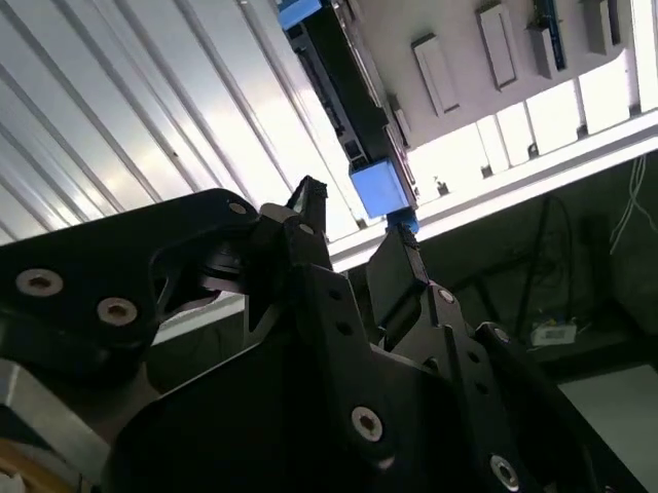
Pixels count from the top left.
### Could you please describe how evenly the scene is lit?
The lighting is uneven, with very bright areas near the top and deep shadows lower down.

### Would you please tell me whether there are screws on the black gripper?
Yes, several are visible.

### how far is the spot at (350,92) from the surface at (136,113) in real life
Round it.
24 cm.

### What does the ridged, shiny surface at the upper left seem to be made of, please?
Metal

